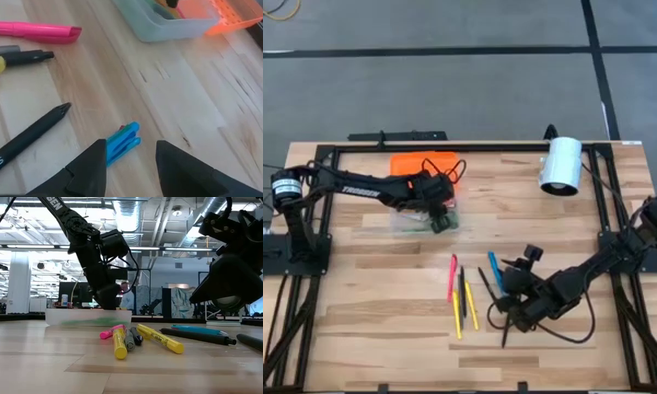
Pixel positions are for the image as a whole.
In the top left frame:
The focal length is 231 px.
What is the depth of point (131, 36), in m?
0.264
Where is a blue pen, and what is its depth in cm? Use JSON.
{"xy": [120, 142], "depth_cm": 17.3}
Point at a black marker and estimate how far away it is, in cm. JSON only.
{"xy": [11, 153], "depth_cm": 13.9}
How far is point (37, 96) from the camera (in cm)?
17.4
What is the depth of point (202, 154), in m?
0.218
